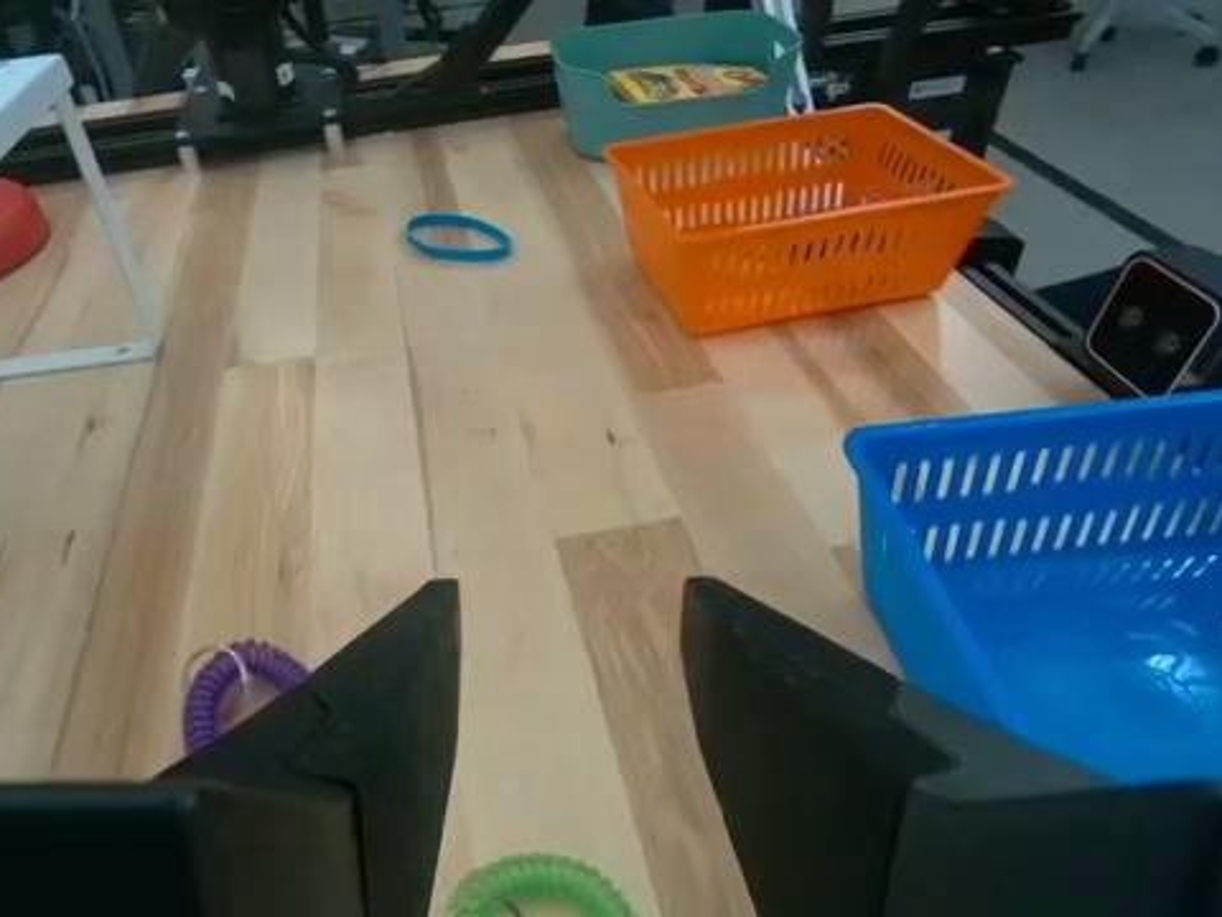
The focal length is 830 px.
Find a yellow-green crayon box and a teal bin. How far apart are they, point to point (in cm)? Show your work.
Yellow-green crayon box: at (686, 82), depth ~ 55.4 cm
Teal bin: at (581, 95), depth ~ 52.3 cm
Difference in the image plane ~ 7.7 cm
Depth difference = 55.4 - 52.3 = 3.1 cm
Total distance = sqrt(difference in the image plane**2 + depth difference**2) = sqrt(7.7**2 + 3.1**2) = 8.3 cm
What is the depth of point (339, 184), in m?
0.56
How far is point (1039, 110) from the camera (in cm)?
271.9
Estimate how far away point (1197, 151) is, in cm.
237.9
